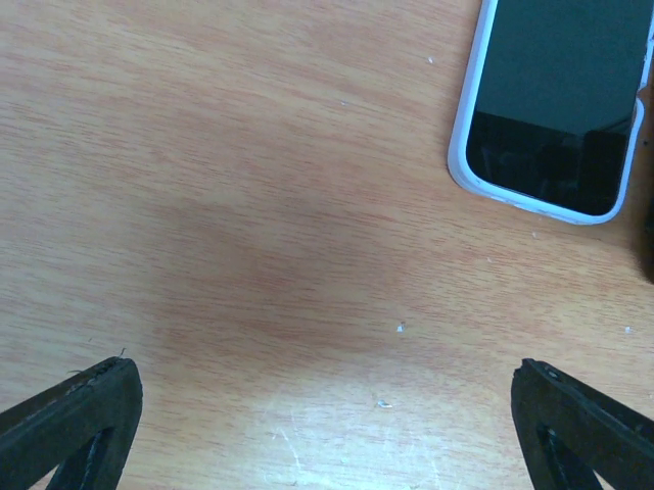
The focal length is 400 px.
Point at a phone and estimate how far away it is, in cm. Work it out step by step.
Position in the image: (548, 121)
Opposite edges: (465, 77), (643, 118)
Apparent size = √((643 - 465)² + (118 - 77)²) = 183 px
True size ≈ 7.9 cm
Distance = focal length · true size / apparent size = 400 · 7.9 / 183 = 17.3 cm
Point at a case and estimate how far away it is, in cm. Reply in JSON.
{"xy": [464, 176], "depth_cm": 15.5}
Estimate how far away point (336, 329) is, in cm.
15.1
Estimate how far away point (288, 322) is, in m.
0.148
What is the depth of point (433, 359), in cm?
15.7
